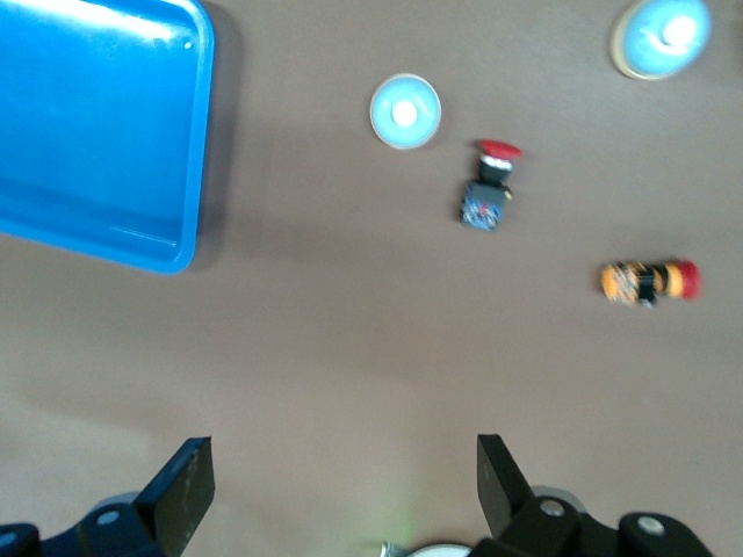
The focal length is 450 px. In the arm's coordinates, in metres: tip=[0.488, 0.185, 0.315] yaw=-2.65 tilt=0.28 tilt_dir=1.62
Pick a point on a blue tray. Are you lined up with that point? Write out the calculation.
Blue tray: at (107, 78)
Spot straight below the gripper: (397, 227)
Error right in the picture ≈ -0.278 m
Error up in the picture ≈ 0.144 m
Picture right, in the arm's axes = (cos(yaw), sin(yaw)) = (cos(-2.65), sin(-2.65)) = (-0.882, -0.472)
Picture up, in the arm's axes = (-sin(yaw), cos(yaw)) = (0.472, -0.882)
Move = error right × picture right + error up × picture up = -0.278 × (-0.882, -0.472) + 0.144 × (0.472, -0.882) = (0.313, 0.004) m
New position = tip + move = (0.488, 0.185) + (0.313, 0.004) = (0.801, 0.189) m
Distance to move = √(0.313² + 0.004²) = 0.313 m
Lined up (within 0.02 m)? 0.313 ≥ 0.02, so no
